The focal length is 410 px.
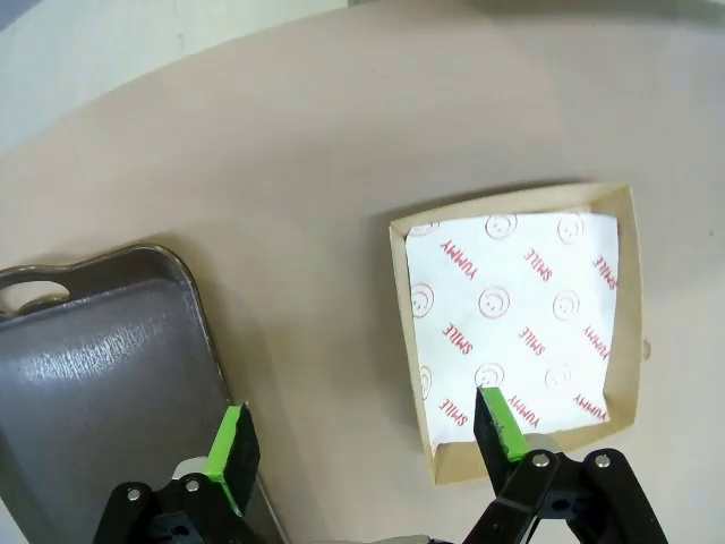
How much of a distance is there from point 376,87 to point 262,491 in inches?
9.78

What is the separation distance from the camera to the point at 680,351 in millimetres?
223

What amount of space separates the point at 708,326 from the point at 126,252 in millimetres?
380

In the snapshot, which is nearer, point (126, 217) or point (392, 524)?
point (126, 217)

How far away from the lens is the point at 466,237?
0.207 m

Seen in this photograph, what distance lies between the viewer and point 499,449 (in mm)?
105

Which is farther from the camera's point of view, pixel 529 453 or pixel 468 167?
pixel 468 167

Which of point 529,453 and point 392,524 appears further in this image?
point 392,524

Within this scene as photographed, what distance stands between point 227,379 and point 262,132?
139 millimetres

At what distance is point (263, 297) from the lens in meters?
0.219

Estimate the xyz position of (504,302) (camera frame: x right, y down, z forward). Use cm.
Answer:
(7.8, 1.3, 21.5)

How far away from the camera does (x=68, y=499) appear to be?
0.241 m

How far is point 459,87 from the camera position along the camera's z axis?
202 millimetres

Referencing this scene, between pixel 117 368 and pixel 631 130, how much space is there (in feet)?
1.162

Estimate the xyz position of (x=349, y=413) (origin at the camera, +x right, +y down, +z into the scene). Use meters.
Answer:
(-0.007, 0.078, 0.228)

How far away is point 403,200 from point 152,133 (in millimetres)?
150

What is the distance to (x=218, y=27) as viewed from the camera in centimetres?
20.0

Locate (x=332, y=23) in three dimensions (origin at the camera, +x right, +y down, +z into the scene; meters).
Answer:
(-0.017, -0.142, 0.198)

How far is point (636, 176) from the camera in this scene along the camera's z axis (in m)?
0.207

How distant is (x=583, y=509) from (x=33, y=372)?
0.332m

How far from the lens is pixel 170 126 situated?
0.677 feet
